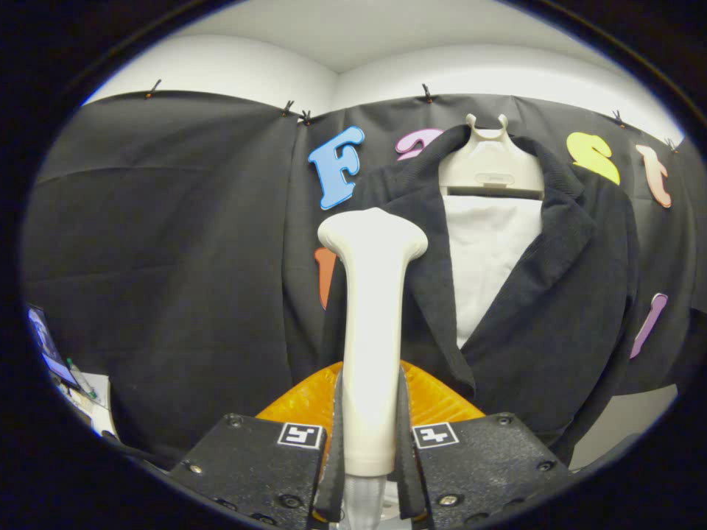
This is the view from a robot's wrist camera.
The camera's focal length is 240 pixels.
the hanging jacket at 544,294 → the steamer handle at 371,346 length	17.7 cm.
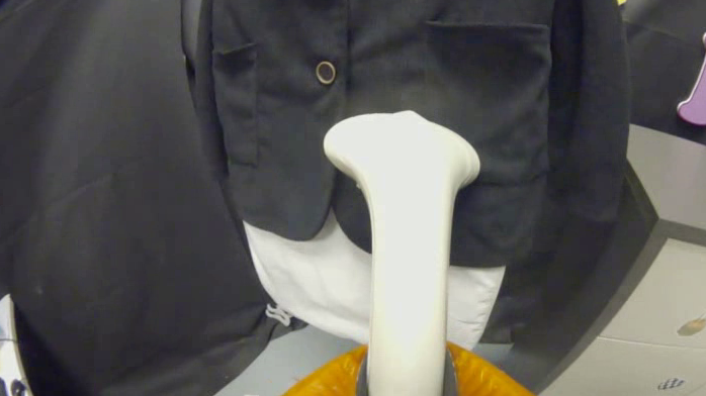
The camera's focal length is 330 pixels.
the dark jacket at 412,31 → the white garment steamer at 407,254 length	19.4 cm.
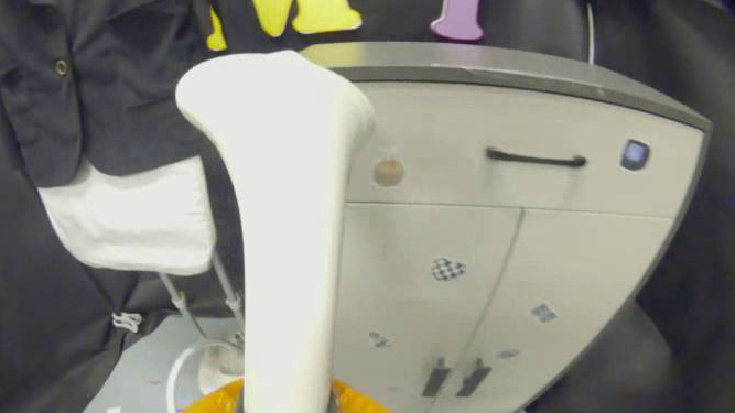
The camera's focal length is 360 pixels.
point 508,133 → the black short-sleeved shirt at 94,50 length	47.4 cm.
